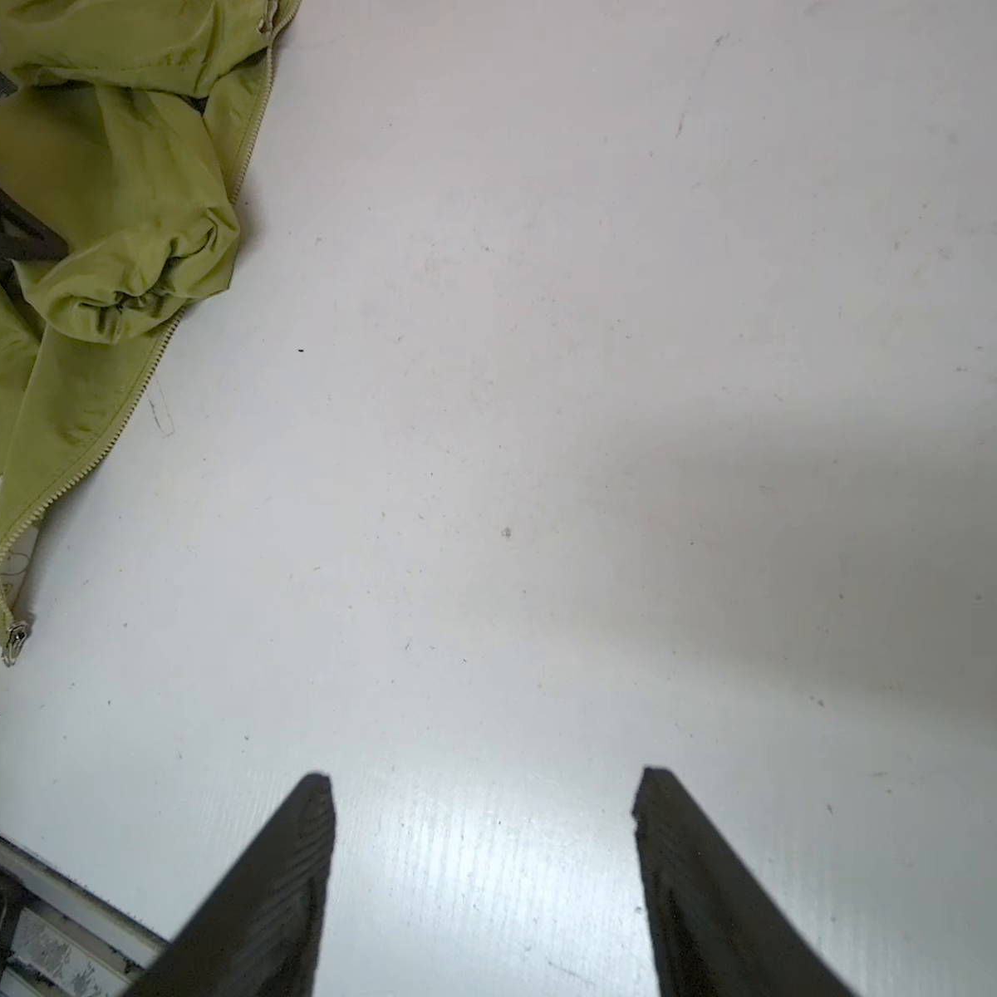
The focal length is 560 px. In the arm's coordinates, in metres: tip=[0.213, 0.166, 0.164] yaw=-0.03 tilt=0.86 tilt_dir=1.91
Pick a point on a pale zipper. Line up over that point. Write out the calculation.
Pale zipper: at (109, 441)
Going straight down, the gripper lands at: (623, 730)
Offset right in the image ≈ -0.360 m
Offset up in the image ≈ 0.176 m
Image right, in the arm's axes = (cos(yaw), sin(yaw)) = (cos(-0.03), sin(-0.03)) = (1.000, -0.030)
Image up, in the arm's axes = (-sin(yaw), cos(yaw)) = (0.030, 1.000)
Move = offset right · image right + offset up · image up = -0.360 · (1.000, -0.030) + 0.176 · (0.030, 1.000) = (-0.355, 0.187) m
Goal = tip + move = (0.213, 0.166) + (-0.355, 0.187) = (-0.142, 0.353) m
Distance to move = √((-0.355)² + 0.187²) = 0.401 m
Lined up to begin with (within 0.02 m)? 0.401 ≥ 0.02, so no
